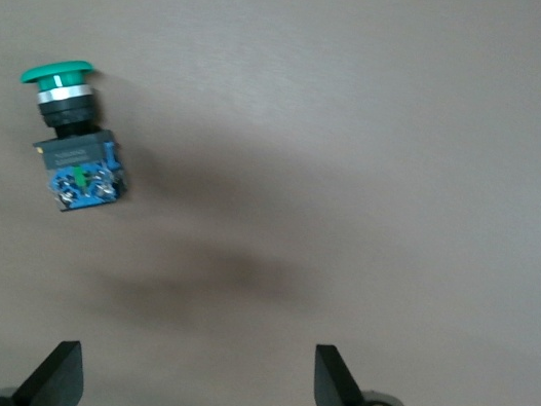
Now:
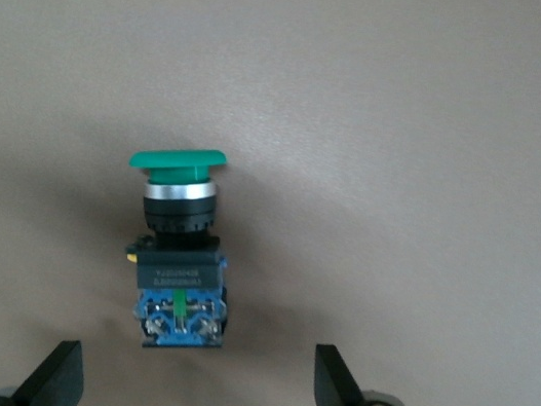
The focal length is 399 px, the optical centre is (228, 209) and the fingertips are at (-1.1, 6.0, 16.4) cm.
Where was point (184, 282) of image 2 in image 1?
[77, 159]
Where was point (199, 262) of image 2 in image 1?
[85, 143]
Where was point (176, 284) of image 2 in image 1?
[71, 162]
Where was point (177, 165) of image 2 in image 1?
[52, 73]
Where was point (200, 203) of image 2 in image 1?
[77, 100]
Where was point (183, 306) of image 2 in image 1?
[82, 178]
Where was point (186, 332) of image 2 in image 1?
[88, 196]
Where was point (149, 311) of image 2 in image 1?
[60, 186]
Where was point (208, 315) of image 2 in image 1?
[101, 181]
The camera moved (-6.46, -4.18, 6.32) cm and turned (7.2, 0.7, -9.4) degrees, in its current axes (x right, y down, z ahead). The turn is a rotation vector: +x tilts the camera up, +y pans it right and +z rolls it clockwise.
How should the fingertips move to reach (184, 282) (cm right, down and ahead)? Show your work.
In image 1: (77, 159)
Lens distortion: small
Without the rotation = (77, 159) rotated by (-7.2, -0.7, 9.4) degrees = (79, 185)
Parallax in x = 79 - 184 = -105 px
Pixels from centre = 79 - 228 = -149 px
Depth = (focal length * move right - pixels from centre * move ahead) / parallax = (399 * (-6.46) - (-149) * 6.32) / (-105) = (-2577.54 - (-941.68)) / (-105) = -1635.86 / (-105) = 15.6 cm
Right of the camera = (x - centre x) * depth / focal length = (184 - 228) * 15.6 / 399 = -1.7 cm
Down from the camera = (y - centre y) * depth / focal length = (282 - 209) * 15.6 / 399 = 2.9 cm
From the fingertips = (right, down, depth) - fingertips = (-1.7, 2.9, 15.6) - (-1.1, 6.0, 16.4) = (-0.6, -3.1, -0.8) cm
Would closing now pinch that exact spot? no
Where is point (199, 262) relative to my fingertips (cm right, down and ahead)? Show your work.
In image 1: (85, 143)
Lens distortion: small
Without the rotation = (85, 143) rotated by (-7.2, -0.7, 9.4) degrees = (90, 171)
Parallax in x = 90 - 199 = -109 px
Pixels from centre = 90 - 228 = -138 px
Depth = (focal length * move right - pixels from centre * move ahead) / parallax = (399 * (-6.46) - (-138) * 6.32) / (-109) = (-2577.54 - (-872.16)) / (-109) = -1705.38 / (-109) = 15.6 cm
Right of the camera = (x - centre x) * depth / focal length = (199 - 228) * 15.6 / 399 = -1.1 cm
Down from the camera = (y - centre y) * depth / focal length = (262 - 209) * 15.6 / 399 = 2.1 cm
From the fingertips = (right, down, depth) - fingertips = (-1.1, 2.1, 15.6) - (-1.1, 6.0, 16.4) = (0.0, -3.9, -0.8) cm
Would closing now pinch that exact spot? no
